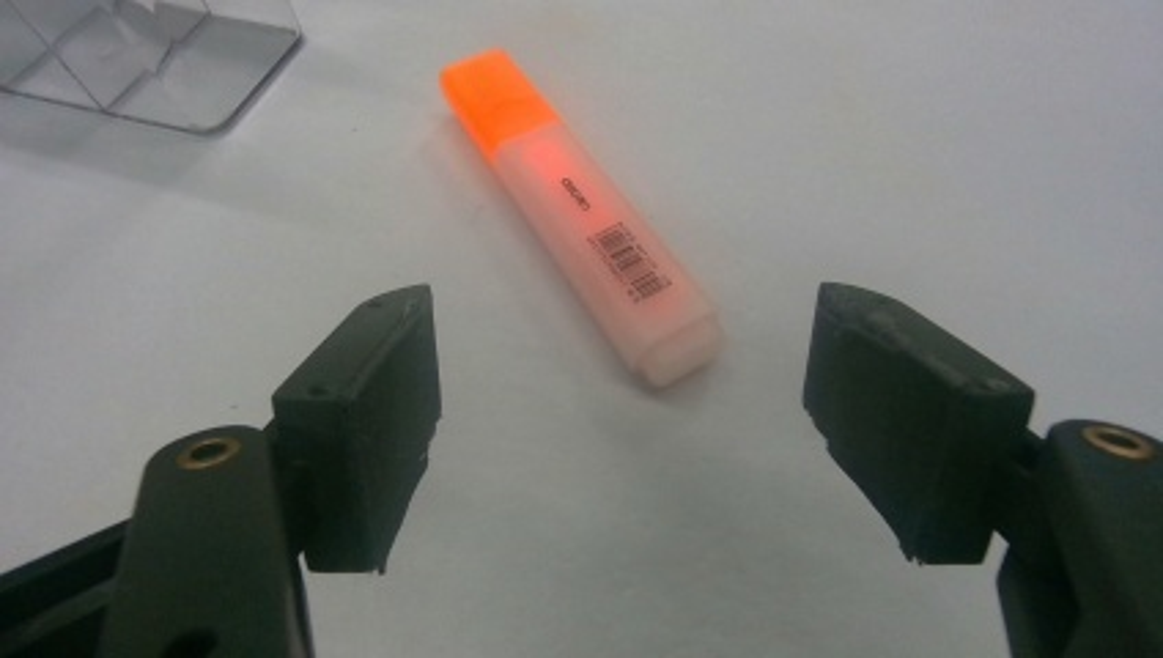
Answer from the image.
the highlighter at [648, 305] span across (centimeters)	2.4
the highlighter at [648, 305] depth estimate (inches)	5.5
